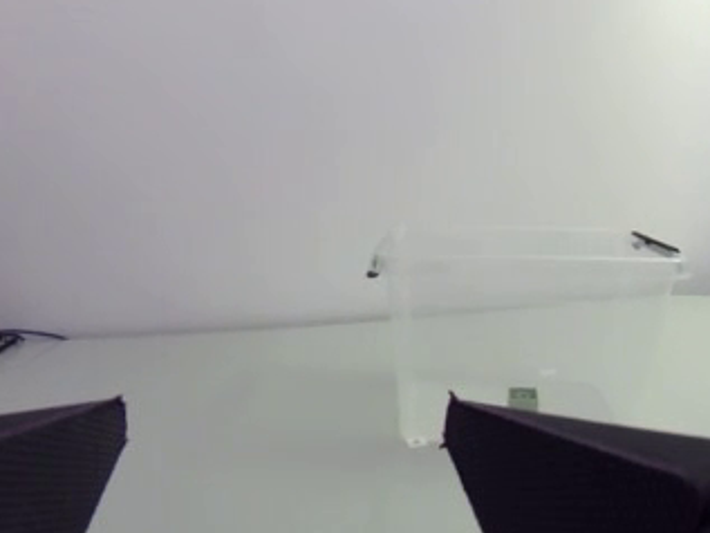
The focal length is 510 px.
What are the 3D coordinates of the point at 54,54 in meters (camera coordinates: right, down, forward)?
(-0.441, -0.328, 0.621)

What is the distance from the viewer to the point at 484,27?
0.745m

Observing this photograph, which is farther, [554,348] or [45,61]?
[45,61]

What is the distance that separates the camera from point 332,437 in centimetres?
46.5

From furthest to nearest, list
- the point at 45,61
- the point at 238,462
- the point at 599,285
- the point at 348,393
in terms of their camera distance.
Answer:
1. the point at 45,61
2. the point at 348,393
3. the point at 238,462
4. the point at 599,285

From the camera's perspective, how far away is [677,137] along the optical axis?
2.852ft

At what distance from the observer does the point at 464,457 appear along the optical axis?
100 mm

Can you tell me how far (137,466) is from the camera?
15.74 inches

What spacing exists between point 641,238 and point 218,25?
0.620 metres

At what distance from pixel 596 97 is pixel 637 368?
1.953ft

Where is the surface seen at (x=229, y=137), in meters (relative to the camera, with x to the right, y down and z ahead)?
(-0.180, -0.190, 0.711)

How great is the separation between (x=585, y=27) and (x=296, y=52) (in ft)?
1.720

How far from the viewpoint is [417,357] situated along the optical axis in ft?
1.404

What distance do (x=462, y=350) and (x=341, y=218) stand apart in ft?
1.307

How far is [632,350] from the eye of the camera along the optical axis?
0.399 metres

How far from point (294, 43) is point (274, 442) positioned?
551mm

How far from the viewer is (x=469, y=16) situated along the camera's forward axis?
73.5 cm

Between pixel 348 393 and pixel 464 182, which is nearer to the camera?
pixel 348 393

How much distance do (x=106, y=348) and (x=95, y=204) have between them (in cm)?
22.0

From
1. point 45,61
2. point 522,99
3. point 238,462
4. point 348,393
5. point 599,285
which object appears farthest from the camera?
point 522,99

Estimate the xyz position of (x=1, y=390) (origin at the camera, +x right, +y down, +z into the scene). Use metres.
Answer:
(-0.454, 0.162, 0.528)

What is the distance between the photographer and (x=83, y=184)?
0.680m

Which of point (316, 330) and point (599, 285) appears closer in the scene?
point (599, 285)
